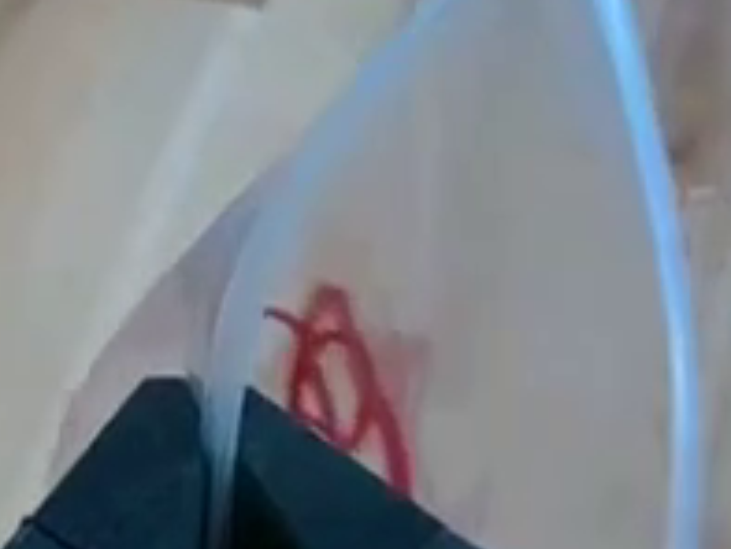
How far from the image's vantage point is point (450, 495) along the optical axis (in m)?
0.299

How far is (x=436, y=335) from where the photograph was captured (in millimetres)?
320

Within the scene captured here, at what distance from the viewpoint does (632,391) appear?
1.037 ft

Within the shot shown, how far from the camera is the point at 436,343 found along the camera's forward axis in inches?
12.55

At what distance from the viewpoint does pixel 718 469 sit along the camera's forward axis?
11.99 inches

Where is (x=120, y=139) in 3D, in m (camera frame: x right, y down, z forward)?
(-0.071, -0.039, 0.341)

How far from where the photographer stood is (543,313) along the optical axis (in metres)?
0.325

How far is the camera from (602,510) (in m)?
0.300

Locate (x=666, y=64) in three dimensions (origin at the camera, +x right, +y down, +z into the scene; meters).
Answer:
(0.081, -0.059, 0.364)

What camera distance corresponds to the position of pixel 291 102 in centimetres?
35.0

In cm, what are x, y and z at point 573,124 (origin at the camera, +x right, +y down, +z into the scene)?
(5.5, -4.2, 35.5)

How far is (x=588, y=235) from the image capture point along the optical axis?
0.337 meters
